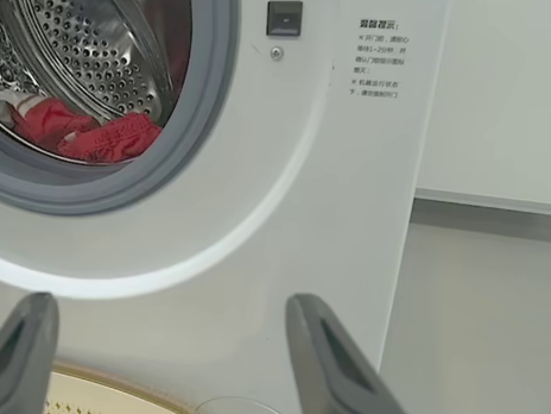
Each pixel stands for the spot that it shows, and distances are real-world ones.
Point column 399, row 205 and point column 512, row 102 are 630 millimeters apart.
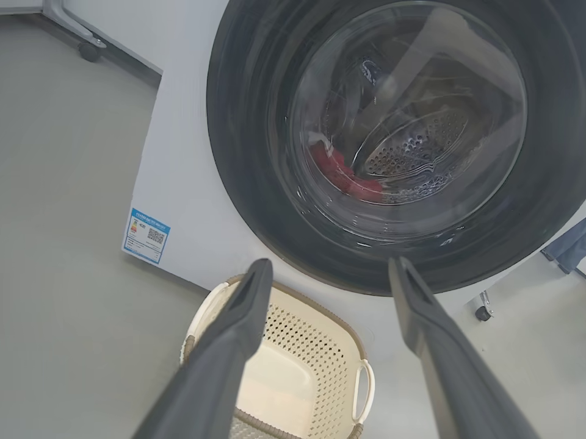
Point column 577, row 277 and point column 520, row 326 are 2025 millimeters apart.
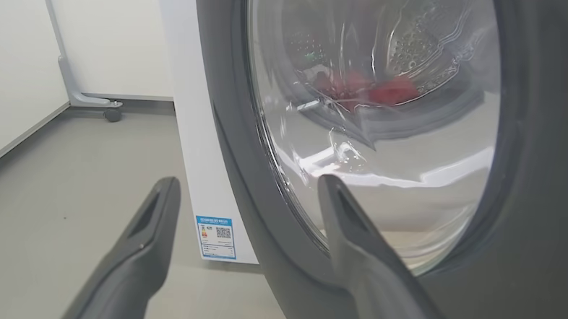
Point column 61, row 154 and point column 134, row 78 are 313 millimeters apart.
